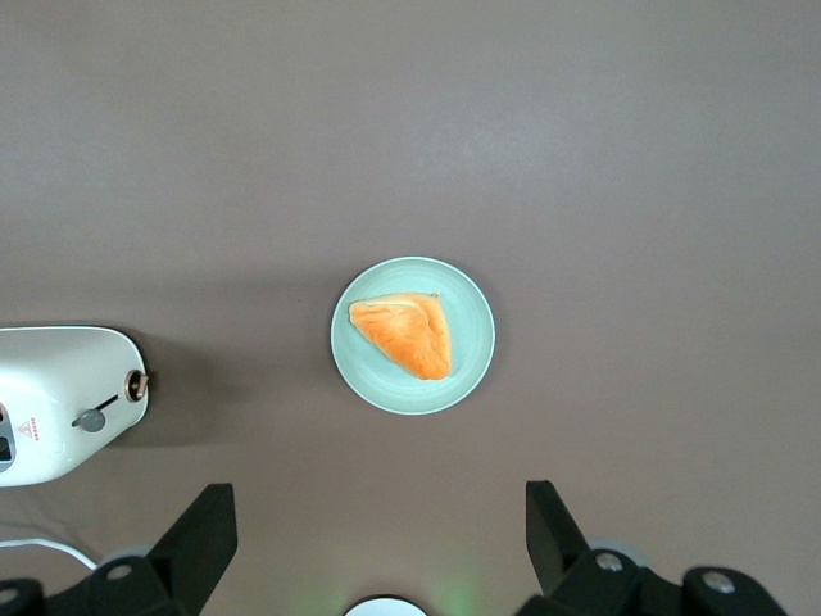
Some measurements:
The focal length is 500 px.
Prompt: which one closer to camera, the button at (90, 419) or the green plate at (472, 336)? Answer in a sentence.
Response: Weighing the button at (90, 419) against the green plate at (472, 336) for camera distance, the nearer is the button.

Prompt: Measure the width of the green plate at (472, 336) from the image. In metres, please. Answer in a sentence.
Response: The span of the green plate at (472, 336) from edge to edge is 0.200 metres.

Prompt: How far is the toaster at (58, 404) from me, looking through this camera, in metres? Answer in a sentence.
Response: The toaster at (58, 404) has a depth from the camera of 0.479 metres.

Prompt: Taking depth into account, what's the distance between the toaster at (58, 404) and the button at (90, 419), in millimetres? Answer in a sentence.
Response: The toaster at (58, 404) and the button at (90, 419) are 31 millimetres apart.

